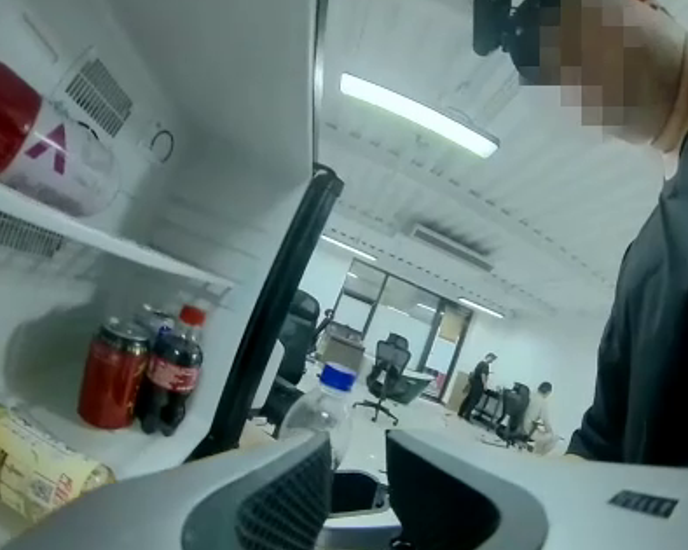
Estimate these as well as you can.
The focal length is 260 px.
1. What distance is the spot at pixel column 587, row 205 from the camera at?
About 214.4 centimetres.
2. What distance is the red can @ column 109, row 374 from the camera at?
About 21.6 centimetres.
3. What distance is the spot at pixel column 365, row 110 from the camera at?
About 246.7 centimetres.
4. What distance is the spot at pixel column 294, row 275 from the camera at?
About 41.6 centimetres.
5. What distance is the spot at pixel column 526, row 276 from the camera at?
About 420.4 centimetres.
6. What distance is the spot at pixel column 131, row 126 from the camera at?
About 26.6 centimetres.
